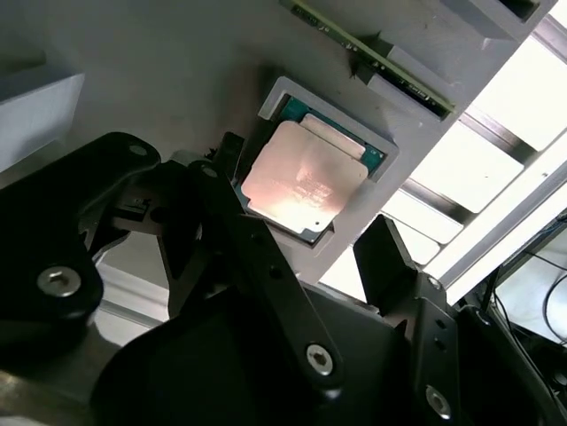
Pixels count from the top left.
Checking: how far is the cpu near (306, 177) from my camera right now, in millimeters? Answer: 145 mm.
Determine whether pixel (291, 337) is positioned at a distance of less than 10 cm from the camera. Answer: Yes.
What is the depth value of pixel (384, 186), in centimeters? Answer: 16.3 cm.
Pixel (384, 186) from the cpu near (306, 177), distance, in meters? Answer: 0.042 m.
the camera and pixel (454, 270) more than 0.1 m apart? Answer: Yes.
